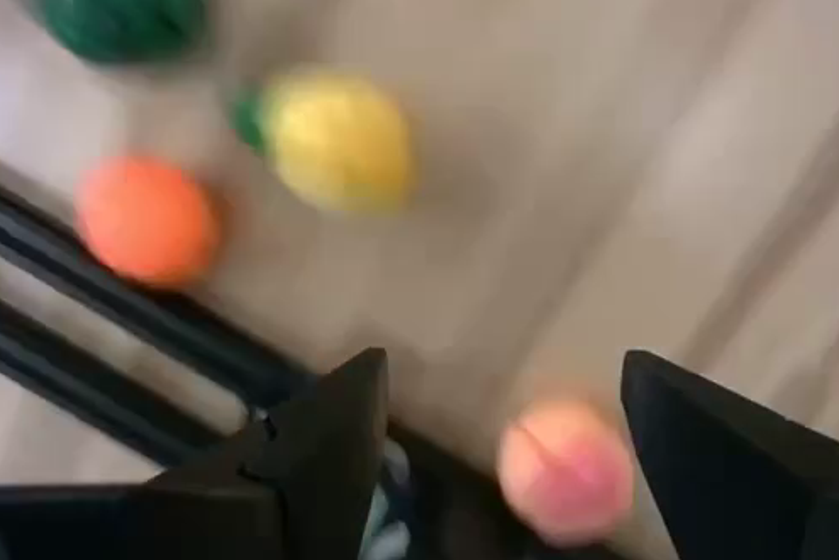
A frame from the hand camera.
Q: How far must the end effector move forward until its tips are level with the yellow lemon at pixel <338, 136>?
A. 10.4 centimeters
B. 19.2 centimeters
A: A.
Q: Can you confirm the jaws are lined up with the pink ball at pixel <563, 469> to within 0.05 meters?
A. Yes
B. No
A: B.
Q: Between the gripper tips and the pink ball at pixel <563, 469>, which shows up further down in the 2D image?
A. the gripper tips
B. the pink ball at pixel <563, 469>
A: B.
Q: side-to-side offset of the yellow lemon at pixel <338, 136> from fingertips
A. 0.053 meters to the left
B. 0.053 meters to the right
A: A.
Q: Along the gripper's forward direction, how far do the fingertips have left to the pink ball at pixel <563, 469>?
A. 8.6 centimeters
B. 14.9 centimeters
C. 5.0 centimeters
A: A.
